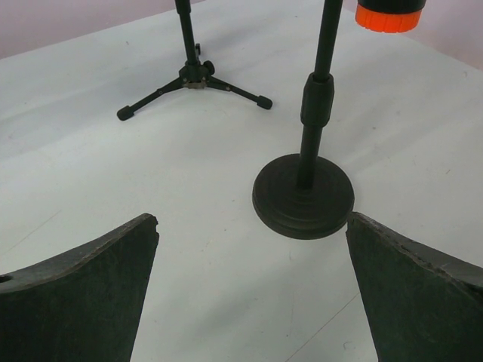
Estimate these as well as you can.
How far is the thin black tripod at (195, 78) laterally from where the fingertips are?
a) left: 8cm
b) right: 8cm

a

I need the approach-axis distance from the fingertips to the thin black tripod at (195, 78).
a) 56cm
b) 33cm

b

